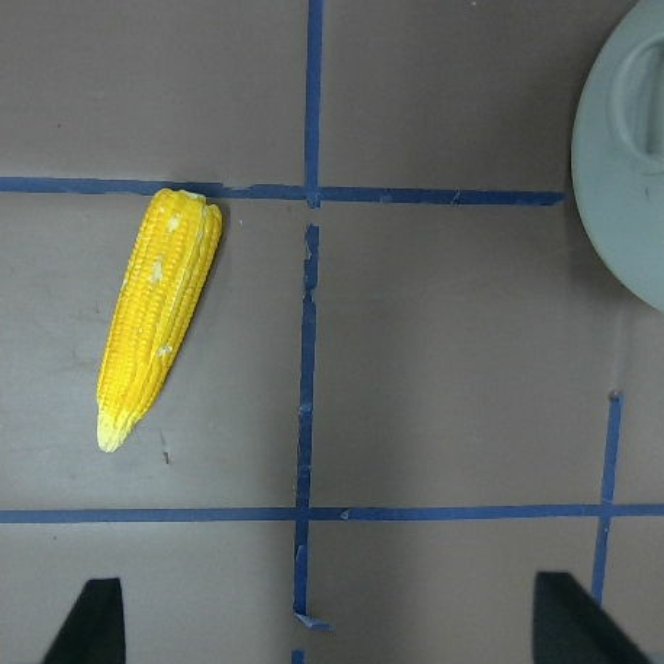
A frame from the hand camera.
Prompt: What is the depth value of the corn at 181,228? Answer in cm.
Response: 43.2

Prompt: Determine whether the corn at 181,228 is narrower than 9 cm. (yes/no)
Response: Yes.

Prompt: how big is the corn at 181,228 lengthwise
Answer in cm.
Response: 18.6

